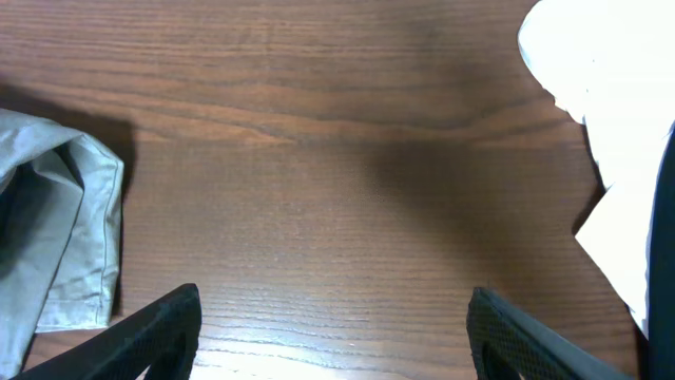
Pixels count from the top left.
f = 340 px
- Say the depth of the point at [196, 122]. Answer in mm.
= 283
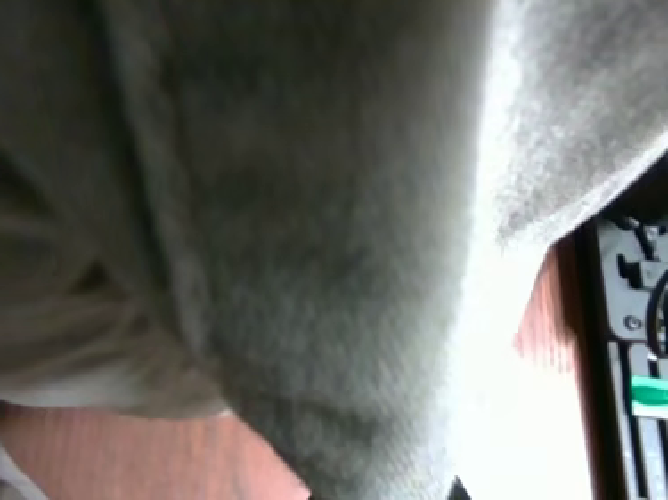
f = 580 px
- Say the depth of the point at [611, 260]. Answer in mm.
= 337
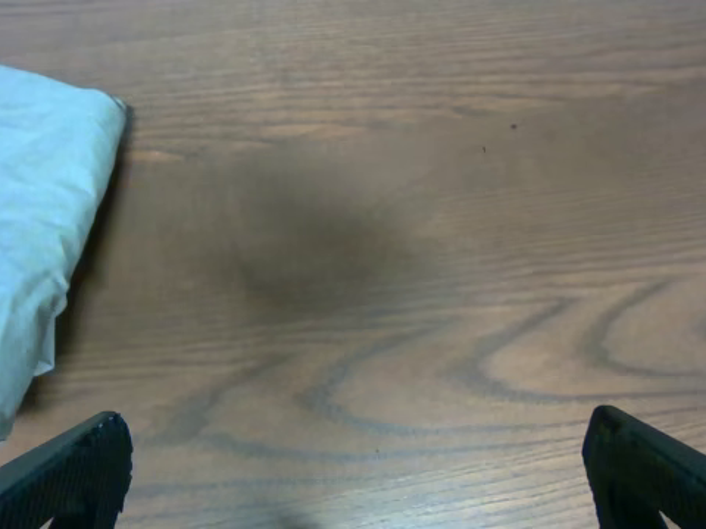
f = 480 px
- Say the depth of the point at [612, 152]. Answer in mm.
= 421
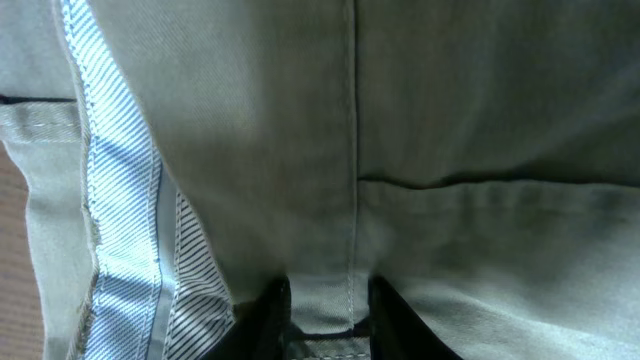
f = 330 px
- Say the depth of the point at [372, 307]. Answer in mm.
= 86
